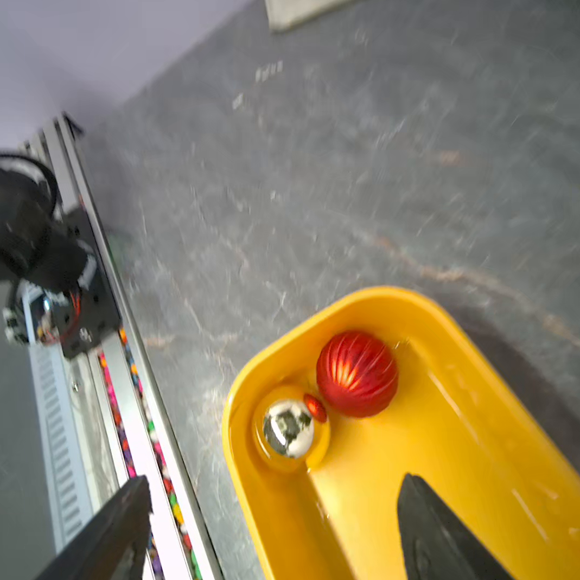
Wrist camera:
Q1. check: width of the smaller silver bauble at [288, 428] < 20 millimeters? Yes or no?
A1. No.

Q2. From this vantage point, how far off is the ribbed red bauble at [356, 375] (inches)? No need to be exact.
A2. 10 inches.

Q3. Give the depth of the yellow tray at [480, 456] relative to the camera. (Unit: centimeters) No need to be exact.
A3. 25 centimeters.

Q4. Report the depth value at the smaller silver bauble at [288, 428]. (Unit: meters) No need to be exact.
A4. 0.25 meters.

